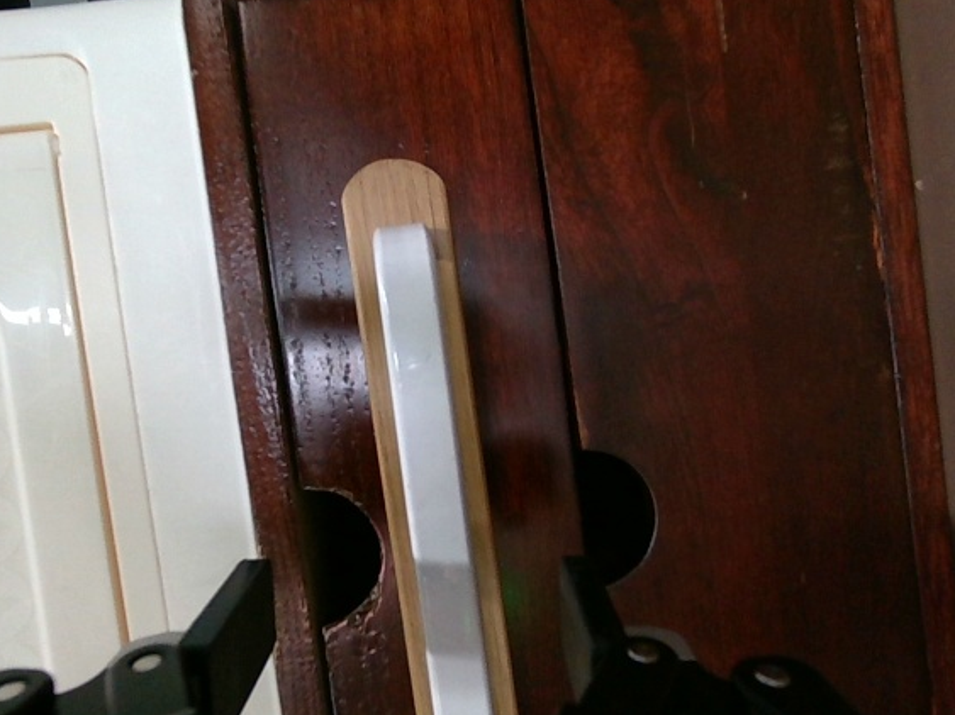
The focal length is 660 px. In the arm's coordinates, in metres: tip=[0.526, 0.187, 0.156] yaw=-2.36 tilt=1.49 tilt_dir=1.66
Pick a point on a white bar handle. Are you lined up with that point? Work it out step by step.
White bar handle: at (438, 498)
Where the gripper would land, going straight down: (426, 545)
Offset right in the picture ≈ -0.009 m
Offset up in the picture ≈ 0.010 m
Picture right, in the arm's axes = (cos(yaw), sin(yaw)) = (cos(-2.36), sin(-2.36)) = (-0.710, -0.704)
Picture up, in the arm's axes = (-sin(yaw), cos(yaw)) = (0.704, -0.710)
Move = offset right × picture right + offset up × picture up = -0.009 × (-0.710, -0.704) + 0.010 × (0.704, -0.710) = (0.013, -0.001) m
New position = tip + move = (0.526, 0.187) + (0.013, -0.001) = (0.539, 0.186) m
Length of the move = √(0.013² + (-0.001)²) = 0.013 m
Lined up (within 0.02 m)? 0.013 < 0.02, so yes
